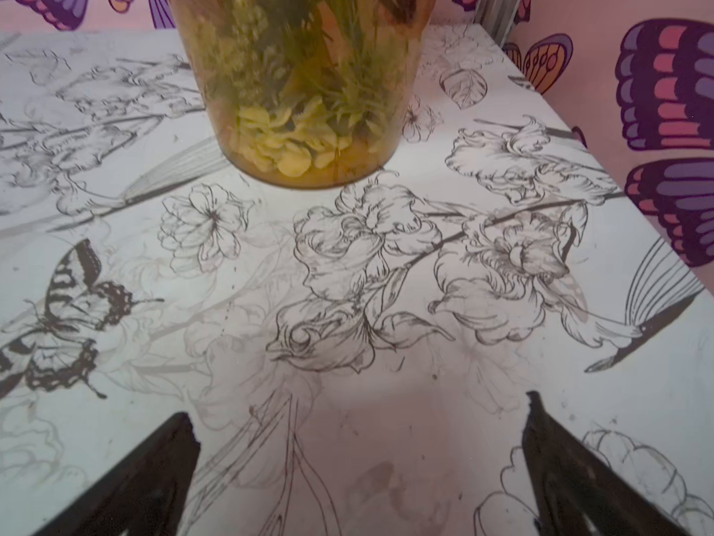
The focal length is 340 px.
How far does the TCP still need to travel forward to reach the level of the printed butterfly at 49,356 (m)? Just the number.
0.054

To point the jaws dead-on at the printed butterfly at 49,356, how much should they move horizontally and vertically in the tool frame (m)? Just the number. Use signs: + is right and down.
[-0.145, 0.028]

